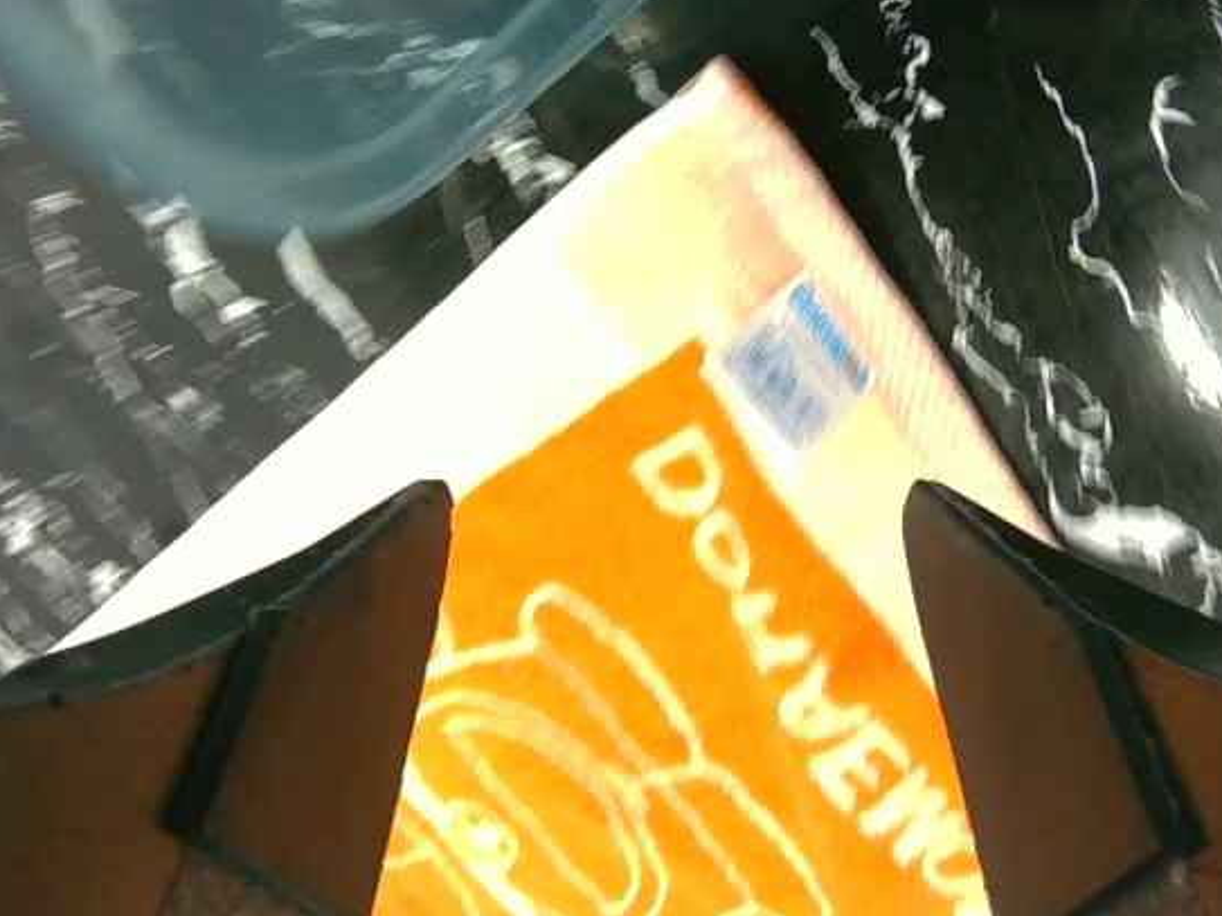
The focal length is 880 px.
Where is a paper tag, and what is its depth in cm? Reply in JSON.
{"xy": [800, 367], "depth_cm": 21.7}
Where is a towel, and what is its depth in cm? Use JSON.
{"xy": [680, 716], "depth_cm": 29.9}
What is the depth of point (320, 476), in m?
0.315
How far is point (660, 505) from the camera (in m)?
0.264
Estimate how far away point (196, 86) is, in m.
0.265
